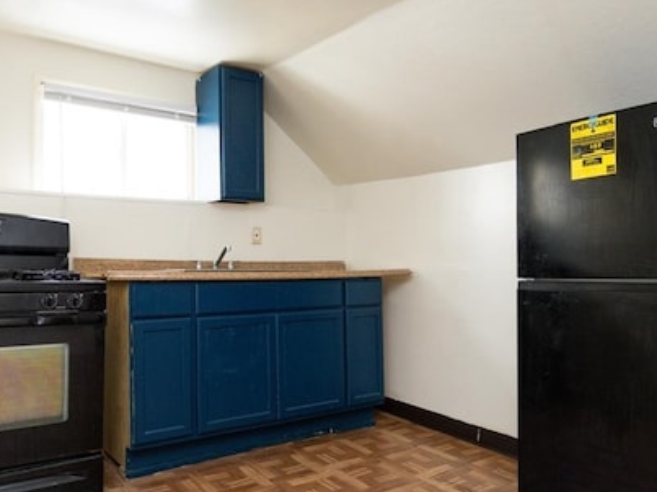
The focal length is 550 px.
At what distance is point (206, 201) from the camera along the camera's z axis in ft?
11.1

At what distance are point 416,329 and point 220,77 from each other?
6.35 feet

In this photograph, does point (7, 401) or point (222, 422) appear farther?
point (222, 422)

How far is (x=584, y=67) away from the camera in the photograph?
2.42 m

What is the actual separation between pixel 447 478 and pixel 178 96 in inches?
103

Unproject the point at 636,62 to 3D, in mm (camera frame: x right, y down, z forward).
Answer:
(1154, -690, 2300)

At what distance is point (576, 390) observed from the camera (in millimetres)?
1972

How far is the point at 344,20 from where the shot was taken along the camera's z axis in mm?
2759

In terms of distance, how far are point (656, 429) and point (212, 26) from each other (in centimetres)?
250

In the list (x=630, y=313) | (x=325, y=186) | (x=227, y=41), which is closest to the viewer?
(x=630, y=313)

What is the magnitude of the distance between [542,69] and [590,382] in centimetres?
134

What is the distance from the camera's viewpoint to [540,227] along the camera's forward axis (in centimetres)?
211

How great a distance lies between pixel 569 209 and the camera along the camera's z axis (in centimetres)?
202

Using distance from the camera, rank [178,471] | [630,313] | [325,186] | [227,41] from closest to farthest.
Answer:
[630,313] < [178,471] < [227,41] < [325,186]

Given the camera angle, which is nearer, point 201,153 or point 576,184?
point 576,184

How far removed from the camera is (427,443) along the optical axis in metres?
3.08

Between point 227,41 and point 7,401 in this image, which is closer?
point 7,401

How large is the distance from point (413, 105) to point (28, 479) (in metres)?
2.53

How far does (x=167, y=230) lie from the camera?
323 centimetres

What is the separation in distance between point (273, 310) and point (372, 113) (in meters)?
1.28

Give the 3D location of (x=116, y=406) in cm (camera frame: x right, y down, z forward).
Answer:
(-103, 78, 256)

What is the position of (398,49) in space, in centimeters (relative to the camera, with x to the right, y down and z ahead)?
(33, -94, 279)

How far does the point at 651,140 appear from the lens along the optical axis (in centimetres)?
185
